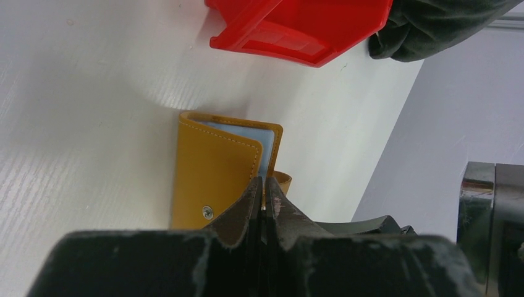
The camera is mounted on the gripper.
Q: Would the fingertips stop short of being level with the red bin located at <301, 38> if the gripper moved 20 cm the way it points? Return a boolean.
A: False
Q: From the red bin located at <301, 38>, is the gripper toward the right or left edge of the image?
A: Left.
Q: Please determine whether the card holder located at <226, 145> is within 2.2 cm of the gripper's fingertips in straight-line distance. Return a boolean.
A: False
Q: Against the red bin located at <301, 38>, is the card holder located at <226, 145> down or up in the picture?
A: Down.
